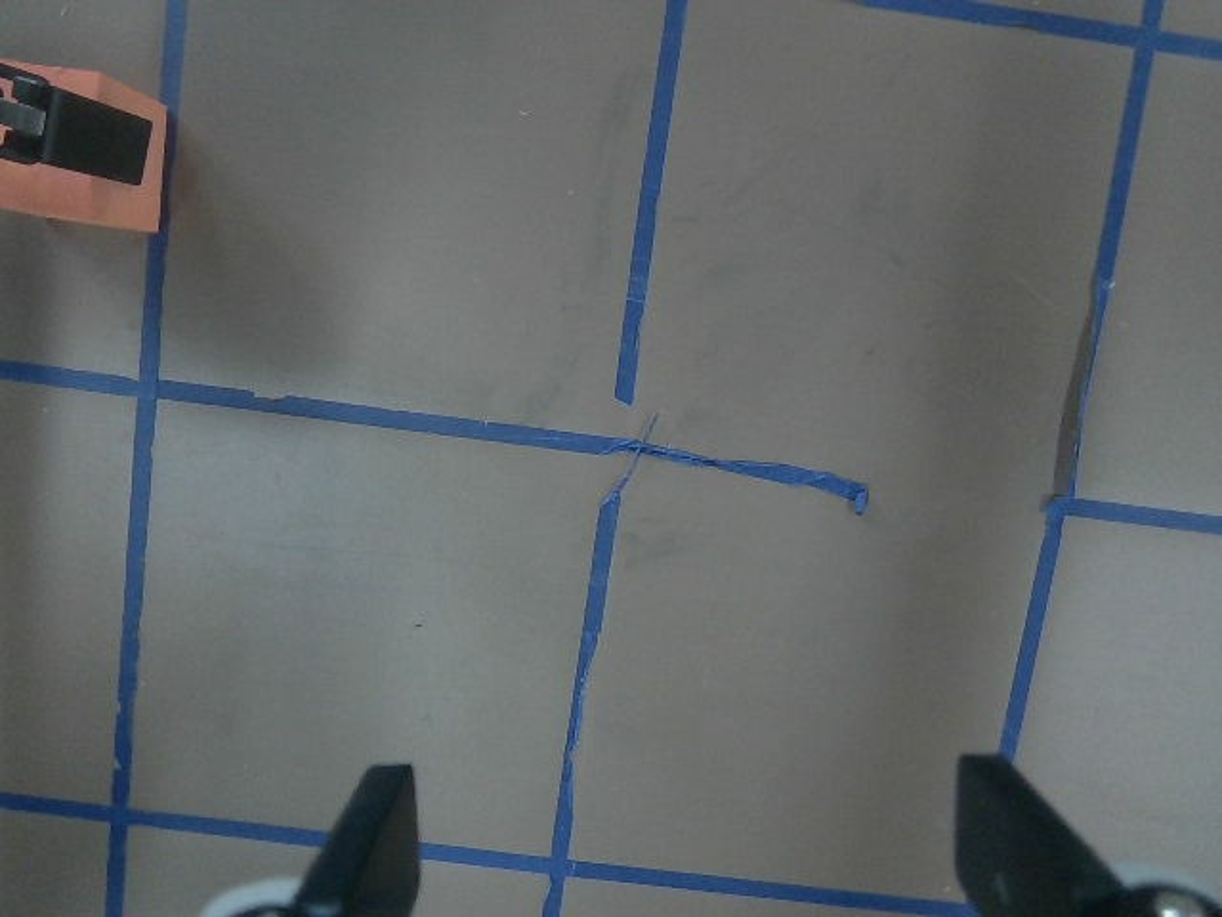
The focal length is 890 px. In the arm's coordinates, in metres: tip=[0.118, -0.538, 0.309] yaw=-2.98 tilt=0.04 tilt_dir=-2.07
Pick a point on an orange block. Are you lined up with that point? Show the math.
Orange block: pixel (52, 191)
Going straight down, the gripper lands at: (628, 529)
Gap right in the image ≈ -0.249 m
Gap up in the image ≈ 0.166 m
Image right, in the arm's axes = (cos(yaw), sin(yaw)) = (cos(-2.98), sin(-2.98)) = (-0.987, -0.161)
Image up, in the arm's axes = (-sin(yaw), cos(yaw)) = (0.161, -0.987)
Move = gap right × image right + gap up × image up = -0.249 × (-0.987, -0.161) + 0.166 × (0.161, -0.987) = (0.272, -0.124) m
Target = tip + move = (0.118, -0.538) + (0.272, -0.124) = (0.390, -0.662) m
Length of the move = √(0.272² + (-0.124)²) = 0.299 m
Lined up (within 0.02 m)? 0.299 ≥ 0.02, so no
